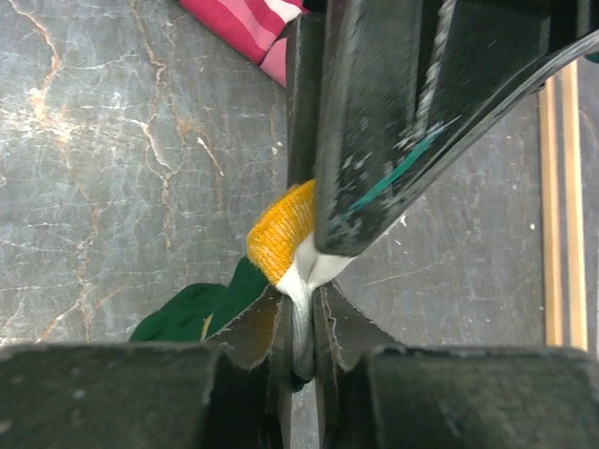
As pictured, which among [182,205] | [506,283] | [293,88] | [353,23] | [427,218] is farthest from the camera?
[506,283]

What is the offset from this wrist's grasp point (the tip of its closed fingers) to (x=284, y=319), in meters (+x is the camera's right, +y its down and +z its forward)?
(-0.005, 0.005, -0.056)

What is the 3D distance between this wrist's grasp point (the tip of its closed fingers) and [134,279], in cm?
17.2

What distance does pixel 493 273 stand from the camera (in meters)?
0.441

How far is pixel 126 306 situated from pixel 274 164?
0.504ft

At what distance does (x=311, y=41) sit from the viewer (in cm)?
13.3

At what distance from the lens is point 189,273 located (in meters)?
0.294

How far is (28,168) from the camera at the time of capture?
255 mm

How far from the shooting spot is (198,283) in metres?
0.296

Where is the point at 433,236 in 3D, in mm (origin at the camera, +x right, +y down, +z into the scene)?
(136, 12, 405)

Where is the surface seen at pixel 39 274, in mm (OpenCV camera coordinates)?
(-161, 31, 253)

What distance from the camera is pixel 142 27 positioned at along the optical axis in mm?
294

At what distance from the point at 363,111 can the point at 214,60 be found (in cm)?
26.1

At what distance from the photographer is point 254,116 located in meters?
0.327

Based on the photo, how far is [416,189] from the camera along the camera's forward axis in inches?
3.85

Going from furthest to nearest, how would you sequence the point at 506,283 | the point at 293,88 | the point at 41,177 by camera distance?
the point at 506,283 → the point at 41,177 → the point at 293,88

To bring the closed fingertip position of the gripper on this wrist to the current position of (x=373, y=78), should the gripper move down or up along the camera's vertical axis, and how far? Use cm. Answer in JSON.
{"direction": "up", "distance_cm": 5.0}

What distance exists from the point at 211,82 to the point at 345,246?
258 millimetres

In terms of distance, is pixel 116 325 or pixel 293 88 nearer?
pixel 293 88

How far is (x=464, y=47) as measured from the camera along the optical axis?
95 millimetres

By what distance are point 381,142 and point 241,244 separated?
0.758 feet

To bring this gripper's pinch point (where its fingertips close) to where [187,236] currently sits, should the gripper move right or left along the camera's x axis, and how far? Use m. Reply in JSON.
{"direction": "left", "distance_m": 0.083}

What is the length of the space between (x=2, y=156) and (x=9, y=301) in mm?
88

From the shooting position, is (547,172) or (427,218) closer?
(427,218)

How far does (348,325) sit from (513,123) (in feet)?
1.592

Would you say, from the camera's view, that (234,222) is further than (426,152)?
Yes

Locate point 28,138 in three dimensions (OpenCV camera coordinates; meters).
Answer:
(-0.170, -0.054, 0.256)
